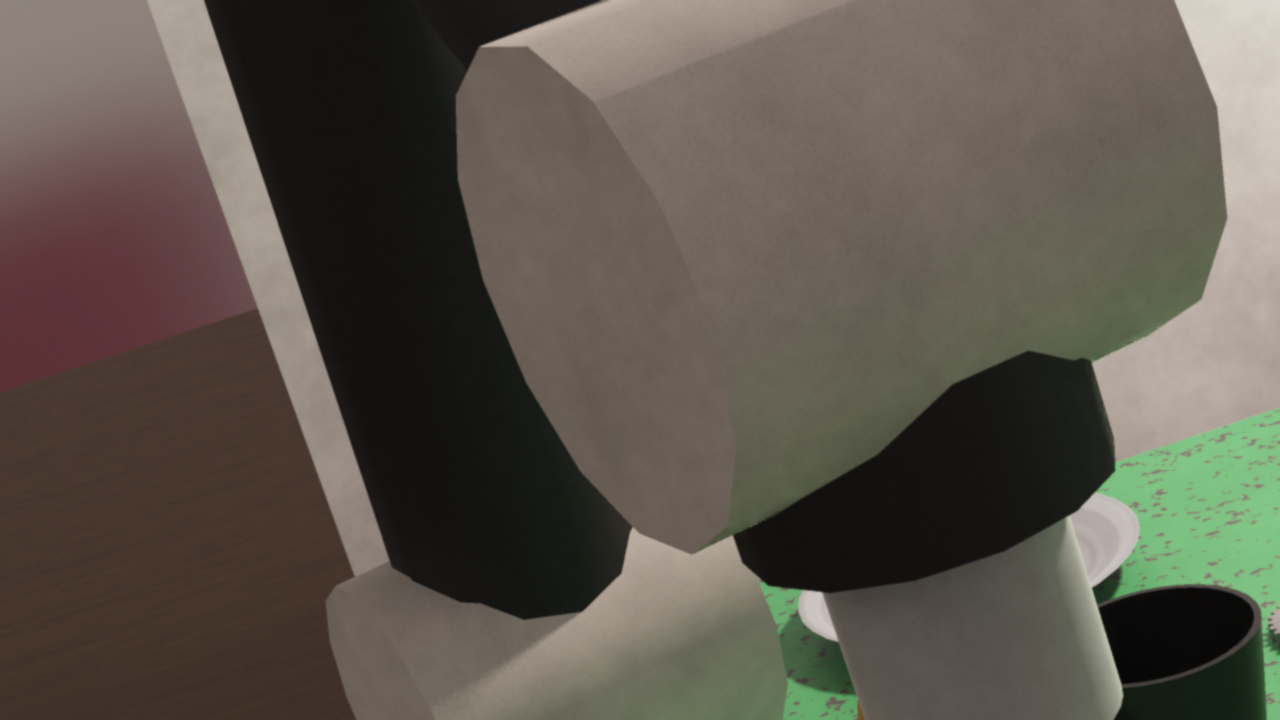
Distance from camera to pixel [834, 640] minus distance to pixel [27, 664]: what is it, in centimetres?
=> Around -247.3 cm.
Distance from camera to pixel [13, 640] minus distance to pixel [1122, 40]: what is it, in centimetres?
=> Around 335.6 cm.
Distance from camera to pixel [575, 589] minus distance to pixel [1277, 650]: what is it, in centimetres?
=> Around -33.9 cm.
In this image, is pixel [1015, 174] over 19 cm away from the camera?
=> Yes.
